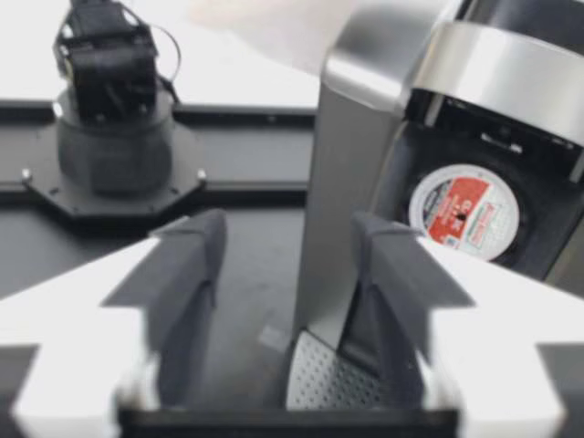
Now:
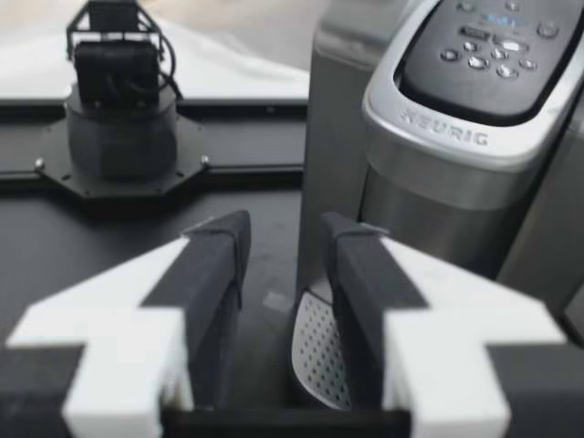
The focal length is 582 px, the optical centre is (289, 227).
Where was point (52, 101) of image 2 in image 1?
[40, 103]
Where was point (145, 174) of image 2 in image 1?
[138, 191]
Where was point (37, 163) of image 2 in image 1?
[25, 174]
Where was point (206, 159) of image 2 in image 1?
[203, 174]
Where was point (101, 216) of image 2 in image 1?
[90, 235]
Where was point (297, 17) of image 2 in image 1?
[304, 20]
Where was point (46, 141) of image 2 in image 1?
[34, 151]
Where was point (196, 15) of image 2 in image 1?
[199, 13]
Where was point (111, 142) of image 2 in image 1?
[102, 157]
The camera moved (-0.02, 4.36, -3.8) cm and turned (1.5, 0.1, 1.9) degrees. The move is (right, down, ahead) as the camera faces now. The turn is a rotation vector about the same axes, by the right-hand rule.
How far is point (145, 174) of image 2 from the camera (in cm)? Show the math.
Same point in image 1: (138, 191)
Lens distortion: small
Without the rotation = (138, 191) rotated by (-1.5, -0.1, -1.9) degrees = (136, 211)
Disparity in y = 211 − 174 = 37 px
Pixels from centre = 211 − 227 = -16 px
Depth = (focal length × move down − pixels from centre × move ahead) ÷ disparity = (582 × 4.36 − (-16) × (-3.8)) ÷ 37 = (2537.52 − 60.8) ÷ 37 = 2476.72 ÷ 37 = 66.9 cm
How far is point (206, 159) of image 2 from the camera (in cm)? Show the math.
Same point in image 1: (203, 174)
Lens distortion: small
Without the rotation = (203, 174) rotated by (-1.5, -0.1, -1.9) degrees = (201, 192)
Disparity in y = 192 − 159 = 33 px
Pixels from centre = 192 − 227 = -35 px
Depth = (focal length × move down − pixels from centre × move ahead) ÷ disparity = (582 × 4.36 − (-35) × (-3.8)) ÷ 33 = (2537.52 − 133) ÷ 33 = 2404.52 ÷ 33 = 72.9 cm
